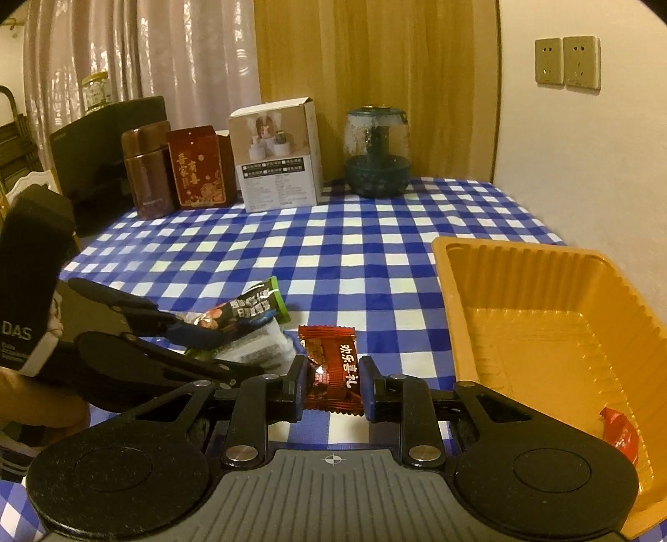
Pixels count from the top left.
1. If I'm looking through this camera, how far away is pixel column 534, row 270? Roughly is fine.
10 inches.
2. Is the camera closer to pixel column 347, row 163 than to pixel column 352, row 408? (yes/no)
No.
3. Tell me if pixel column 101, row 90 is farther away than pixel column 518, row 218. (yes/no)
Yes.
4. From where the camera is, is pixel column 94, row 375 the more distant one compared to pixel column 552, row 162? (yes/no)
No.
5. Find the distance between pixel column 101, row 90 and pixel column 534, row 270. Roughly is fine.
44 inches.
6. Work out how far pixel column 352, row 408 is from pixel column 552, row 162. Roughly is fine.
20 inches.
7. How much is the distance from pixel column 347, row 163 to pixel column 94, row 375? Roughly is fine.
20 inches.
